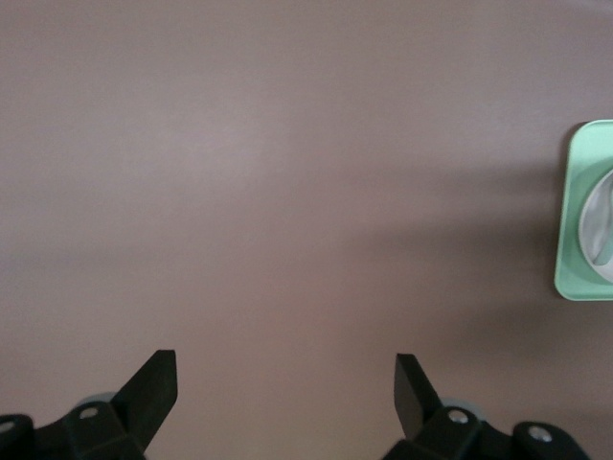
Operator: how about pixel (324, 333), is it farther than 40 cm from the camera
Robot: Yep
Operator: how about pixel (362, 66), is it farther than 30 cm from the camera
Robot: Yep
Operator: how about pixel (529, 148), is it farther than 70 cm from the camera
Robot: Nope
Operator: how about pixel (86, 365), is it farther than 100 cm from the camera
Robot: Nope
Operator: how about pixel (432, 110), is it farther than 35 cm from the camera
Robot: Yep
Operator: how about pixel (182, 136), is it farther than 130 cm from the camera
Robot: Nope
